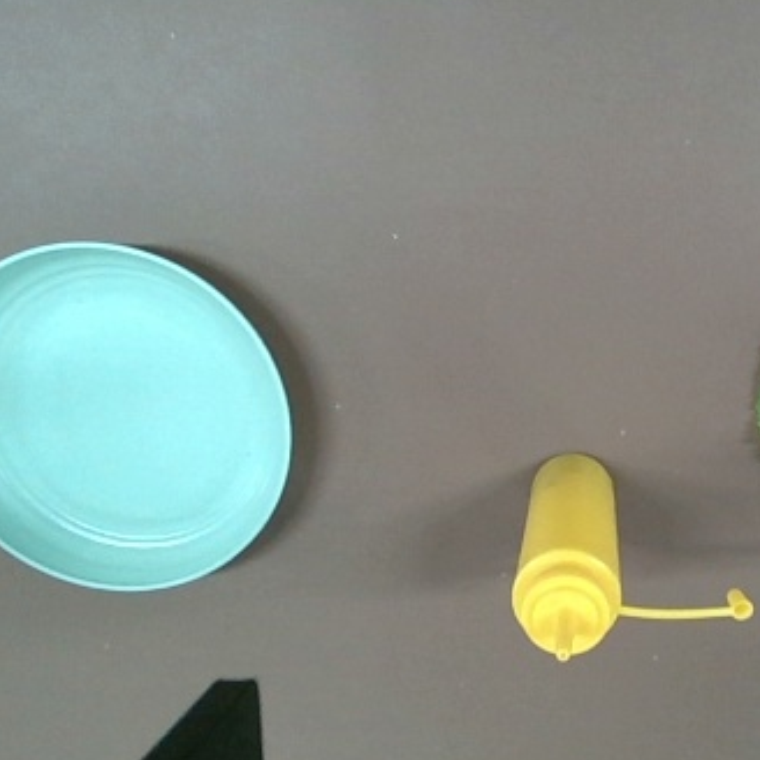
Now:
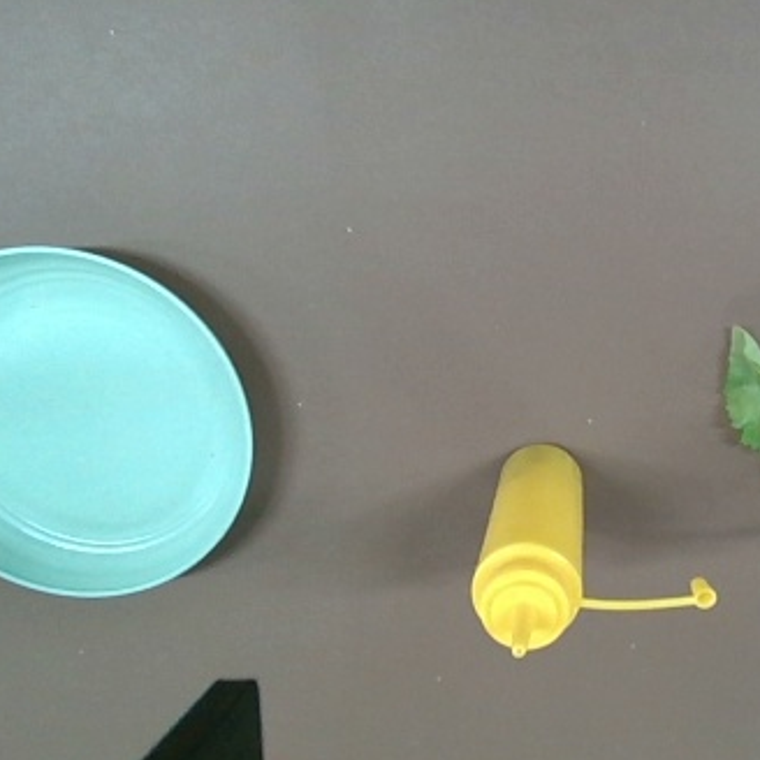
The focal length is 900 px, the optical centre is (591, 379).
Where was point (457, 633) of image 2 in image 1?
[484, 639]
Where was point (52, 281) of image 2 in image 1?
[100, 277]
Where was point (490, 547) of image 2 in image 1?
[530, 553]
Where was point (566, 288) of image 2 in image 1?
[606, 301]
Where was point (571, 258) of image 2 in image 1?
[611, 271]
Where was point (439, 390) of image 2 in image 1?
[475, 397]
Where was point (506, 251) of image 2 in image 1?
[548, 262]
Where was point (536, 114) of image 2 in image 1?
[584, 130]
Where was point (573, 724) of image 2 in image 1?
[593, 733]
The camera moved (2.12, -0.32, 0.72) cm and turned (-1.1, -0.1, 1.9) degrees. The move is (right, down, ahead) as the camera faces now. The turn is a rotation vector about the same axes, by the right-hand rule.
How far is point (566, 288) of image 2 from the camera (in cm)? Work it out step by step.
Same point in image 1: (606, 301)
Lens distortion: small
Corrected for the turn = (606, 301) rotated by (1.1, 0.1, -1.9) degrees = (605, 283)
Parallax in x = 605 - 566 = 39 px
Pixels from centre = 605 - 591 = 14 px
Depth = (focal length × move right - pixels from centre × move ahead) / parallax = (900 × 2.12 - 14 × 0.72) / 39 = (1908 - 10.08) / 39 = 1897.92 / 39 = 48.7 cm
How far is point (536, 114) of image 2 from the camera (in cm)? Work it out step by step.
Same point in image 1: (584, 130)
Lens distortion: small
Corrected for the turn = (584, 130) rotated by (1.1, 0.1, -1.9) degrees = (577, 112)
Parallax in x = 577 - 536 = 41 px
Pixels from centre = 577 - 591 = -14 px
Depth = (focal length × move right - pixels from centre × move ahead) / parallax = (900 × 2.12 - (-14) × 0.72) / 41 = (1908 - (-10.08)) / 41 = 1918.08 / 41 = 46.8 cm
